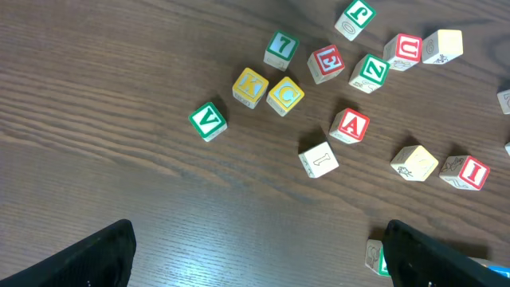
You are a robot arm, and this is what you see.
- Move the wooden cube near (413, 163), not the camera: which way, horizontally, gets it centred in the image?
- Left
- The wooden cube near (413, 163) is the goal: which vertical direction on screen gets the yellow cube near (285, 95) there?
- Down
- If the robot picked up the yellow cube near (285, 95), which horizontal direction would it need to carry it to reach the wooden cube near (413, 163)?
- Right
